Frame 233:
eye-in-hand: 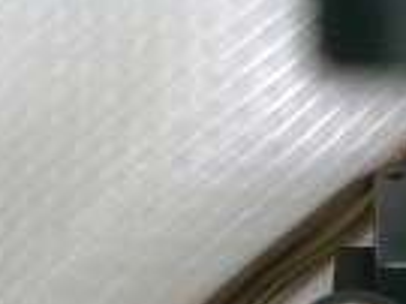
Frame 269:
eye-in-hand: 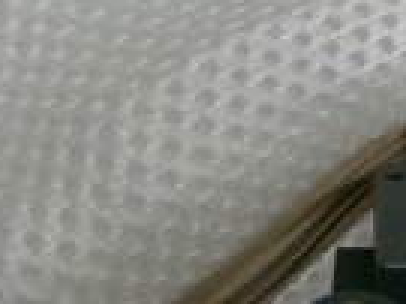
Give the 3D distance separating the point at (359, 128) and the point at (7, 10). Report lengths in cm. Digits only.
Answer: 6.9
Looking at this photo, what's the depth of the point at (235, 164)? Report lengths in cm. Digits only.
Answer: 11.7
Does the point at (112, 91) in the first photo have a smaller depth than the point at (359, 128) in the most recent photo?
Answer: no
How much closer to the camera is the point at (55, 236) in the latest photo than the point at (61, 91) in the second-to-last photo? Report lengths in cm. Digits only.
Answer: 2.6
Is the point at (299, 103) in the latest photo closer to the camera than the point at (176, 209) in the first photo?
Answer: yes
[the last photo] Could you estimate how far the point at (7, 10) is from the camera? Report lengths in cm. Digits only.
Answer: 13.3
